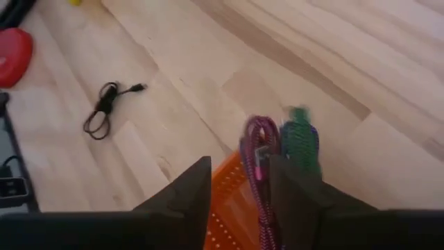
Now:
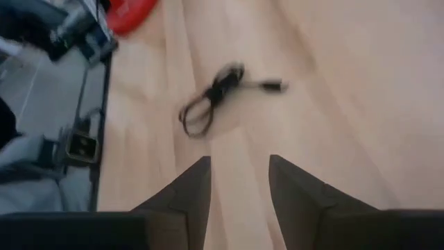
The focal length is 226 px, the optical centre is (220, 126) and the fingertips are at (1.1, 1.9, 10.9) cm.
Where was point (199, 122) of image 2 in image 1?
[101, 127]
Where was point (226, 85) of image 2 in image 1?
[110, 97]
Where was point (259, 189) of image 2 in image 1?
[151, 152]
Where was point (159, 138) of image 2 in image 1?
[77, 152]
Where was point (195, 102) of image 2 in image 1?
[92, 115]
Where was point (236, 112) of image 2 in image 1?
[123, 111]
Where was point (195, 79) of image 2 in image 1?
[90, 101]
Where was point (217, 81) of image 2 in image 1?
[101, 96]
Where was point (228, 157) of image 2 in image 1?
[127, 141]
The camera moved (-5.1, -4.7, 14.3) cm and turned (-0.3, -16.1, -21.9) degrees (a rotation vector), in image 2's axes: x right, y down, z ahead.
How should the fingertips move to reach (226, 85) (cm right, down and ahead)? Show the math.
In image 1: (110, 97)
Lens distortion: small
Without the rotation = (110, 97) rotated by (0.3, 16.1, 21.9) degrees = (196, 74)
Shift in x = 196 - 226 = -30 px
Pixels from centre = 196 - 220 = -24 px
Depth = (focal length * move right - pixels from centre * move ahead) / shift = (226 * (-5.1) - (-24) * 14.3) / (-30) = (-1152.6 - (-343.2)) / (-30) = -809.4 / (-30) = 27.0 cm
Right of the camera = (x - centre x) * depth / focal length = (226 - 220) * 27.0 / 226 = 0.7 cm
Down from the camera = (y - centre y) * depth / focal length = (85 - 126) * 27.0 / 226 = -4.9 cm
From the fingertips = (right, down, depth) - fingertips = (0.7, -4.9, 27.0) - (1.1, 1.9, 10.9) = (-0.4, -6.8, 16.1) cm
Between the fingers? no
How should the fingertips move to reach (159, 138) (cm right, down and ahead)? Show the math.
In image 1: (77, 152)
Lens distortion: small
Without the rotation = (77, 152) rotated by (0.3, 16.1, 21.9) degrees = (154, 110)
Shift in y = 110 - 138 = -28 px
Pixels from centre = 110 - 126 = -16 px
Depth = (focal length * move down - pixels from centre * move ahead) / shift = (226 * (-4.7) - (-16) * 14.3) / (-28) = (-1062.2 - (-228.8)) / (-28) = -833.4 / (-28) = 29.8 cm
Right of the camera = (x - centre x) * depth / focal length = (159 - 220) * 29.8 / 226 = -8.0 cm
Down from the camera = (y - centre y) * depth / focal length = (138 - 126) * 29.8 / 226 = 1.6 cm
From the fingertips = (right, down, depth) - fingertips = (-8.0, 1.6, 29.8) - (1.1, 1.9, 10.9) = (-9.1, -0.3, 18.9) cm
Between the fingers? no
